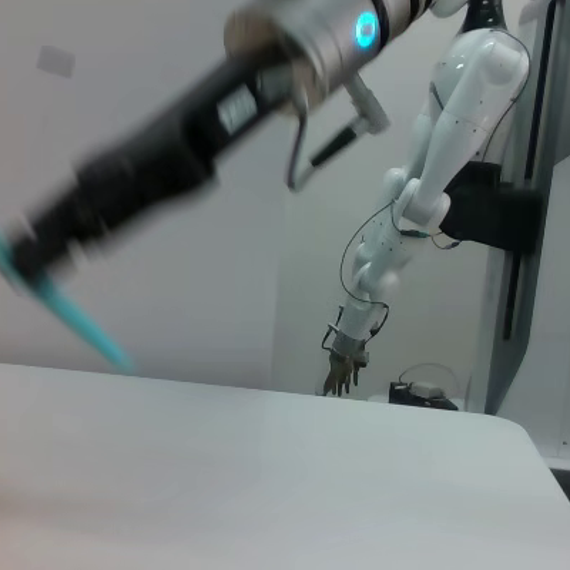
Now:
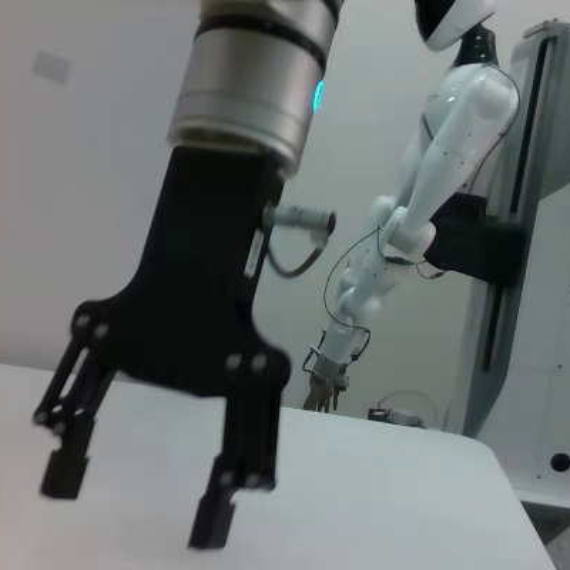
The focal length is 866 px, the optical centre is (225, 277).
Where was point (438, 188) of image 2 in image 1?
[451, 158]
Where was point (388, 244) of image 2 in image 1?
[402, 217]
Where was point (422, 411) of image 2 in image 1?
[444, 383]
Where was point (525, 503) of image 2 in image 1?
[554, 472]
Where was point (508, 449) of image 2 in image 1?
[532, 417]
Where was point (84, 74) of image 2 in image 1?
[90, 67]
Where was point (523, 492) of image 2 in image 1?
[550, 459]
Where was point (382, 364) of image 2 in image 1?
[401, 336]
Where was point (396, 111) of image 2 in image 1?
[404, 81]
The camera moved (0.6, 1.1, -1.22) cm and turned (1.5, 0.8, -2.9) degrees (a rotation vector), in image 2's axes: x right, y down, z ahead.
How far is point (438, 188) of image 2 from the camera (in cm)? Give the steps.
In image 1: (451, 158)
Lens distortion: small
With the camera's turn undone = (451, 158) rotated by (-1.5, -0.8, 2.9) degrees = (443, 193)
Shift in x = 443 - 438 = 5 px, too small to triangulate
Depth ≈ 180.8 cm
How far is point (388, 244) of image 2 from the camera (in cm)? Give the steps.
In image 1: (402, 217)
Lens distortion: small
With the camera's turn undone = (402, 217) rotated by (-1.5, -0.8, 2.9) degrees = (391, 249)
Shift in y = 249 - 244 = 5 px, too small to triangulate
Depth ≈ 186.9 cm
